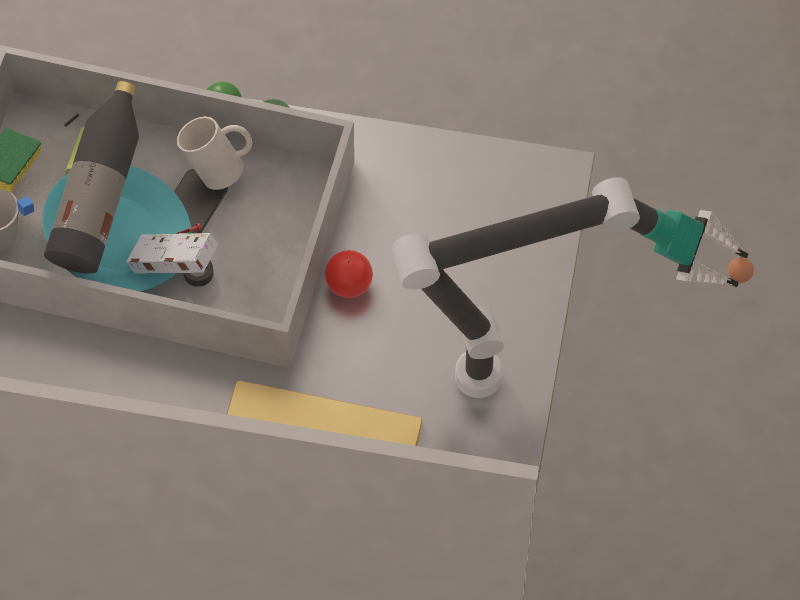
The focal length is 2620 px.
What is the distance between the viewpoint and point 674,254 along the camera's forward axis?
12.932ft

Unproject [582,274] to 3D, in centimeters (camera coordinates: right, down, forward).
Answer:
(36.1, -5.1, 519.0)

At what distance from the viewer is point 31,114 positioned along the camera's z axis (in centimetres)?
438.3

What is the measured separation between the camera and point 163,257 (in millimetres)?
4147

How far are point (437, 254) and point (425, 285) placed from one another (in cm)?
5.0

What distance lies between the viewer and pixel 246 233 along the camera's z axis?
4272mm

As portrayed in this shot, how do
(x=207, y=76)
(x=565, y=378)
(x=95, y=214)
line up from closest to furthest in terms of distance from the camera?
(x=95, y=214) → (x=565, y=378) → (x=207, y=76)

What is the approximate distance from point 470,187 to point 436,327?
0.27 meters

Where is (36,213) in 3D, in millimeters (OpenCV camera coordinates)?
(-595, -142, 4289)

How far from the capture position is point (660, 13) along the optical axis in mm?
5497

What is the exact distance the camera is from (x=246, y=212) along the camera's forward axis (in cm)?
429.1

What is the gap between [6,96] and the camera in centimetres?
436.4

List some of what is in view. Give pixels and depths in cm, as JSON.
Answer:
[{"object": "bottle", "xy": [95, 185], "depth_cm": 410.8}, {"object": "sponge", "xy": [16, 157], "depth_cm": 422.5}]

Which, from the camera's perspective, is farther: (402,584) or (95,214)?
(95,214)

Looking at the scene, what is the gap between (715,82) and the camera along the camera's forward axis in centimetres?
541.3

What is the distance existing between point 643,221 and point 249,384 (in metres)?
0.69

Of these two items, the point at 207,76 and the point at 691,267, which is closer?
the point at 691,267

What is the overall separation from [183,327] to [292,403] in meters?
0.21
